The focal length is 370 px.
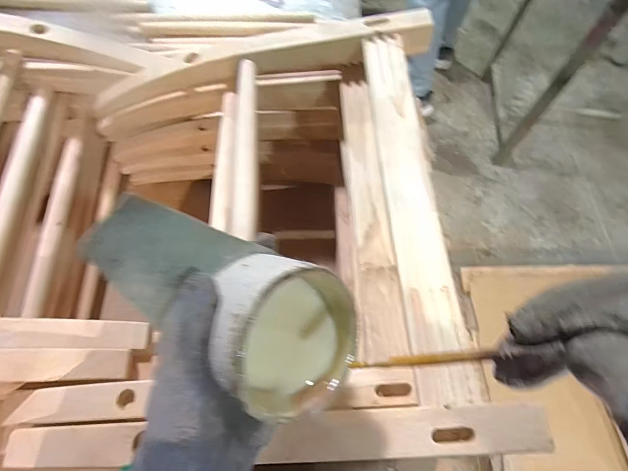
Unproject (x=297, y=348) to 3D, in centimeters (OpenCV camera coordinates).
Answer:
(-0.9, 6.6, 21.6)

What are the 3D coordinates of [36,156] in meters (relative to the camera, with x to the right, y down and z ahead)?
(-0.395, -0.112, 0.524)

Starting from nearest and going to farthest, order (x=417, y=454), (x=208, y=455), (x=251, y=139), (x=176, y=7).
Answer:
(x=208, y=455)
(x=417, y=454)
(x=251, y=139)
(x=176, y=7)

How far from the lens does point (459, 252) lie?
1.488m

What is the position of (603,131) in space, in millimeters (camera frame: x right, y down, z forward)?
(1416, -507, 1800)

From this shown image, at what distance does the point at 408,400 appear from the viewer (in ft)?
0.970

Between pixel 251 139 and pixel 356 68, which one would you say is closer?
pixel 251 139

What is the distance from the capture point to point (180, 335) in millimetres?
175

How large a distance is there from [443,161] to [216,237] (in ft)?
5.835

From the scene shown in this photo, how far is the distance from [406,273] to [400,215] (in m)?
0.057

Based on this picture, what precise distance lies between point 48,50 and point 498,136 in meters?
1.698

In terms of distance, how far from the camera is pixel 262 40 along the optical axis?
47.6cm

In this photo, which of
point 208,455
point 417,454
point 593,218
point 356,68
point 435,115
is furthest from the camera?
point 435,115

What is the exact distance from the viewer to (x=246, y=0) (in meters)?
0.890

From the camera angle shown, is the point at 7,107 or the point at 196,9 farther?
the point at 196,9

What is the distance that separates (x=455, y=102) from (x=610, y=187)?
2.757ft

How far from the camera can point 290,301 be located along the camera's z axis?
0.723 ft

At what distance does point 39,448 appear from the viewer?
0.319m

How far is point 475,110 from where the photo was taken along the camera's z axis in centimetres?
185.9

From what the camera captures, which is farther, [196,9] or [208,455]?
[196,9]

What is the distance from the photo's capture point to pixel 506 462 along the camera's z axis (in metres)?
1.053

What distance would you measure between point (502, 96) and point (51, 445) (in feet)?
6.854

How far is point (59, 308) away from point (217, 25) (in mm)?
644
